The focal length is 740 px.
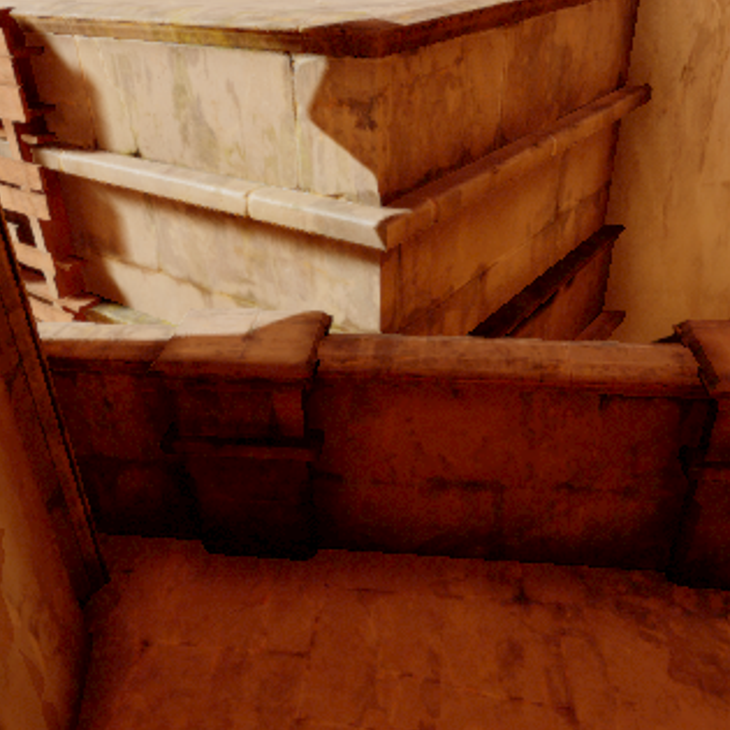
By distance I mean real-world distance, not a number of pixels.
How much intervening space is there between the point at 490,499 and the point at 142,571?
6.00ft

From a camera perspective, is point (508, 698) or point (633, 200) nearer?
point (508, 698)

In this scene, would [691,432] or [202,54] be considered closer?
[691,432]

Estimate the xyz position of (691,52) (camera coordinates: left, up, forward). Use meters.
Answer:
(-2.77, 2.65, 6.51)

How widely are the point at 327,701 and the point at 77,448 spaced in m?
1.78

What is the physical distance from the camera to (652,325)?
7.87m

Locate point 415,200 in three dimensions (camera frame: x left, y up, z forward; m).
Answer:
(-0.27, 0.90, 4.12)

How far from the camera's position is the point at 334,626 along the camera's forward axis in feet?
11.4

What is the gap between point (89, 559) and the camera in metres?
3.57

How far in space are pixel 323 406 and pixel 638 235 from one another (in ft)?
16.4

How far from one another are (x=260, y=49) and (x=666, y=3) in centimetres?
398

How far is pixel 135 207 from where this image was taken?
529 centimetres

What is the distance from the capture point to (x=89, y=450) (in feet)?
12.4

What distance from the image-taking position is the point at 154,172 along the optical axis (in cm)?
477

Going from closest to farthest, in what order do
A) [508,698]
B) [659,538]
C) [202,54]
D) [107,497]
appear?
[508,698], [659,538], [107,497], [202,54]

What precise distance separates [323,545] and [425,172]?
2.17 m

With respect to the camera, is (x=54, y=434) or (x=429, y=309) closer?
(x=54, y=434)

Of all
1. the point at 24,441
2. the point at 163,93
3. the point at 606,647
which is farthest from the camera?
the point at 163,93

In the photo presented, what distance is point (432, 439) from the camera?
3.48 m

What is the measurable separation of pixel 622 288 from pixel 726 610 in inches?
180

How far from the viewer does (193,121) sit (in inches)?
180

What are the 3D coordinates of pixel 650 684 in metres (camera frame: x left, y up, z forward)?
(-1.22, -1.38, 3.19)

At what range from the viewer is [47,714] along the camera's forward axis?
2704mm
